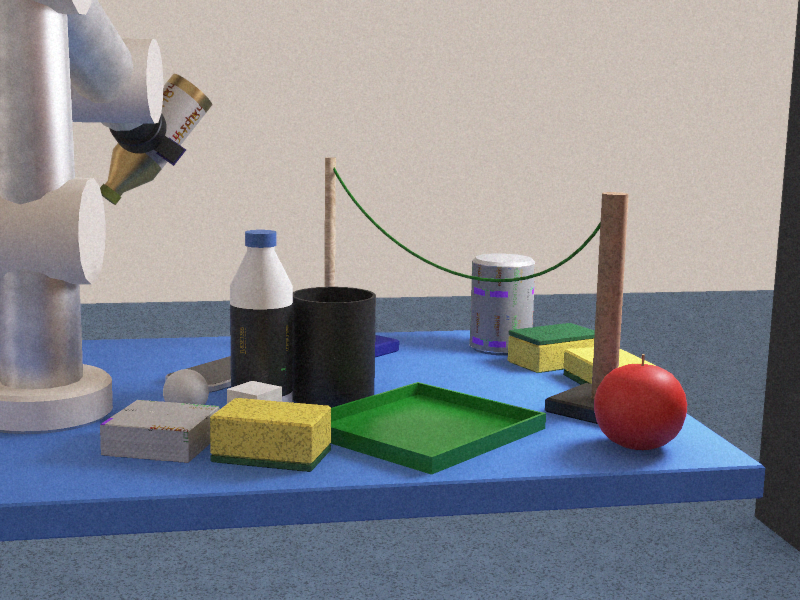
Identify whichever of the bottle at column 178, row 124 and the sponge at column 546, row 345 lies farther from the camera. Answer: The bottle
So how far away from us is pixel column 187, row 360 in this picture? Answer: 127 cm
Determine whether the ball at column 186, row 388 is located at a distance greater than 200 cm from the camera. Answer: No
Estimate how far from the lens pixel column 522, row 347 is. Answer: 126 cm
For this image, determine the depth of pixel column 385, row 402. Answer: 111 cm
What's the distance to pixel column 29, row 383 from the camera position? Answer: 102 cm
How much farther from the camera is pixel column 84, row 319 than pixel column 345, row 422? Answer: 408 cm
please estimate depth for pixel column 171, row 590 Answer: 248 cm
